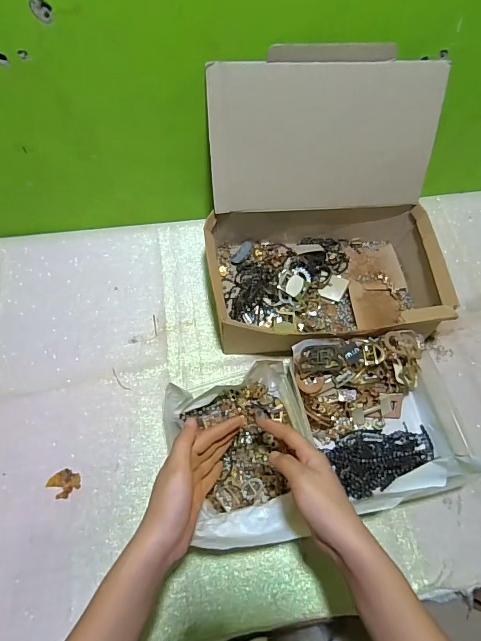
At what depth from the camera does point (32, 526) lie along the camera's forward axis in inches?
19.65

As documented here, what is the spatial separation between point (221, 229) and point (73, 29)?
0.995ft

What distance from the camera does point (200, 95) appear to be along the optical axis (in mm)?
499

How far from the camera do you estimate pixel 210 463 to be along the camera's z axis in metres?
0.42

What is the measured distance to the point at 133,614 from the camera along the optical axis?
12.77 inches

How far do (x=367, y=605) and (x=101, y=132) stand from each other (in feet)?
1.99

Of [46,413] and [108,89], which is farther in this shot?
[46,413]

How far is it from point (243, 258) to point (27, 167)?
1.109 feet

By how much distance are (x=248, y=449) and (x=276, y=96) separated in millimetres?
460

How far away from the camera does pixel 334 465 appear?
1.643ft

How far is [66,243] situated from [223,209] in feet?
0.94

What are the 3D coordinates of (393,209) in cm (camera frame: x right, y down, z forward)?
(24.3, -17.6, 60.3)

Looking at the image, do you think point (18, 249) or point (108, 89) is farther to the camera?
point (18, 249)

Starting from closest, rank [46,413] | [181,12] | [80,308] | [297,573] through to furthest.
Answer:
[181,12] < [297,573] < [46,413] < [80,308]

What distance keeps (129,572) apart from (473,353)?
1.796 ft

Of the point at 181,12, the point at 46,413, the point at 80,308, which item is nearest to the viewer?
the point at 181,12

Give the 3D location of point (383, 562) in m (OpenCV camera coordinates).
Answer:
(0.119, 0.199, 0.327)

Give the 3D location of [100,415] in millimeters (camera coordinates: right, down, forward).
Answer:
(-192, 130, 557)

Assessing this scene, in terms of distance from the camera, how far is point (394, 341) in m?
0.51

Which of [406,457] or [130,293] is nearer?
[406,457]

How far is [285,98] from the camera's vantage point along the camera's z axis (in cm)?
50.7

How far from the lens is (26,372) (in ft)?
1.90

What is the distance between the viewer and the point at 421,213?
0.58m
